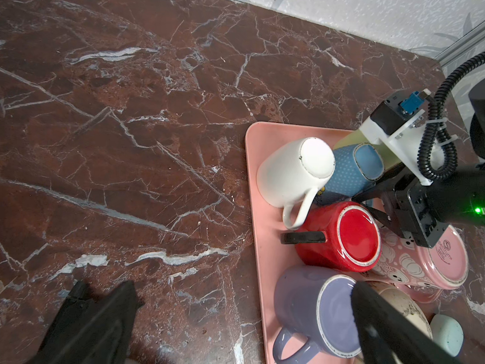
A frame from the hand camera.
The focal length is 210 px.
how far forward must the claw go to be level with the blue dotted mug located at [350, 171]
~192 millimetres
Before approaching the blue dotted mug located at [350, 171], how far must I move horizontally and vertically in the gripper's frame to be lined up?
Right by 143 millimetres, down by 38 millimetres
